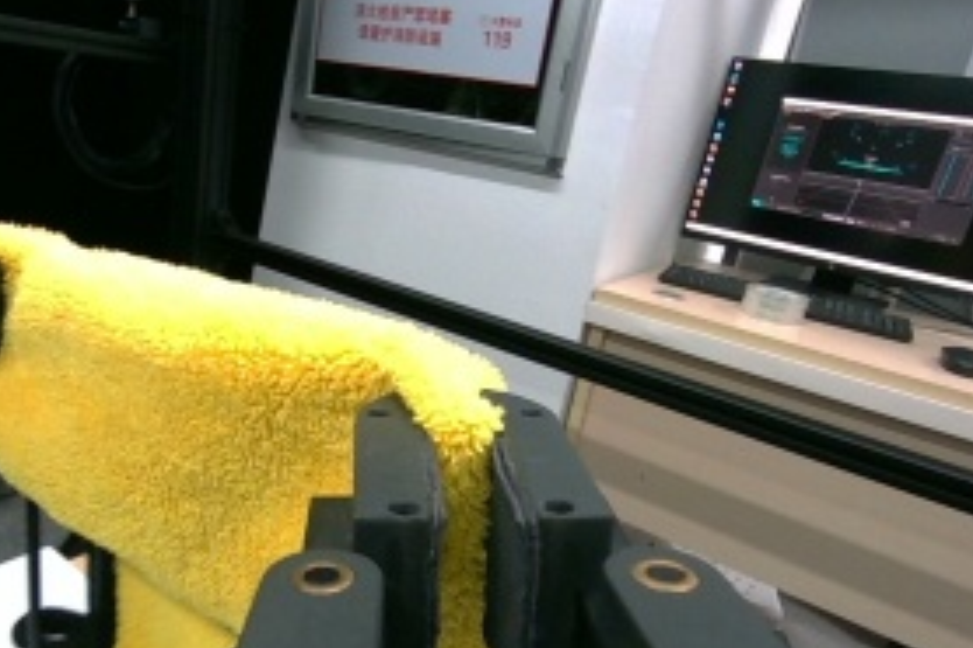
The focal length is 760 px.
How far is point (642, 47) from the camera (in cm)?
120.6
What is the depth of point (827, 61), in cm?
159.3
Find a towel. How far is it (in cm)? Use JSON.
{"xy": [176, 383], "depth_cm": 13.7}
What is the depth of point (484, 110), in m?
1.374
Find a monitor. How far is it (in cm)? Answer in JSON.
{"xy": [894, 176], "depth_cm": 136.5}
